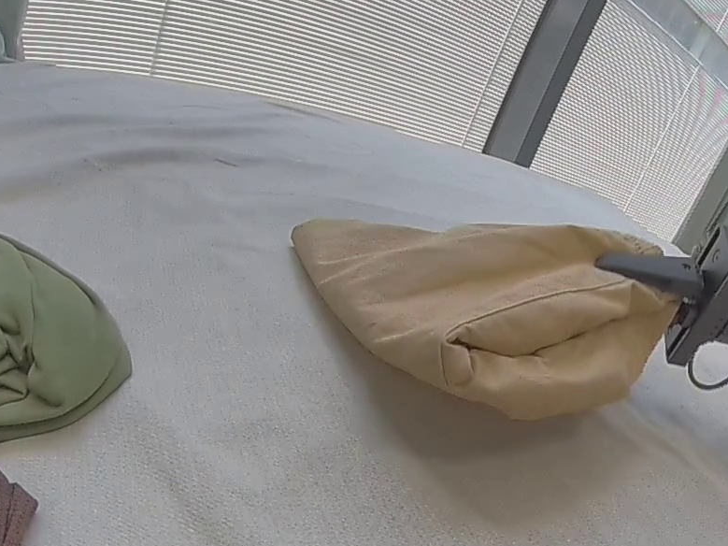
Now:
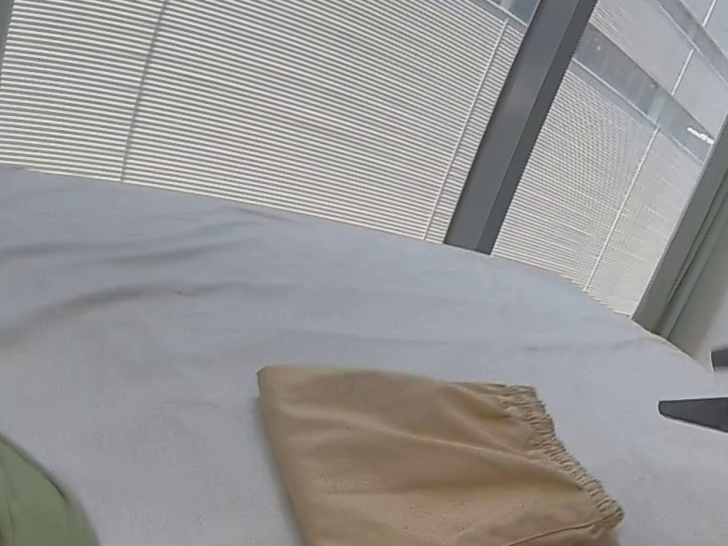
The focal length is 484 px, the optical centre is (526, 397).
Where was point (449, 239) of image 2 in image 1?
[487, 152]
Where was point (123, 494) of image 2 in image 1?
[159, 317]
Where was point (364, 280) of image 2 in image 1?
[406, 171]
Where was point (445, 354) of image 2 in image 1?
hidden
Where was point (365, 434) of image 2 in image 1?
[423, 272]
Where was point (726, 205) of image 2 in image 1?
out of view
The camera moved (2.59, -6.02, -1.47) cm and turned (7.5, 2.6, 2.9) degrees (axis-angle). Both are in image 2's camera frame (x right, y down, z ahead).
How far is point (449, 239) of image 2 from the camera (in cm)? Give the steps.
Same point in image 1: (487, 152)
Lens distortion: too large to triangulate
Depth by eye ≈ 152.0 cm
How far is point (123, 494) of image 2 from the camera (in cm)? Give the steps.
Same point in image 1: (159, 317)
Lens distortion: too large to triangulate
Depth by eye ≈ 22.9 cm
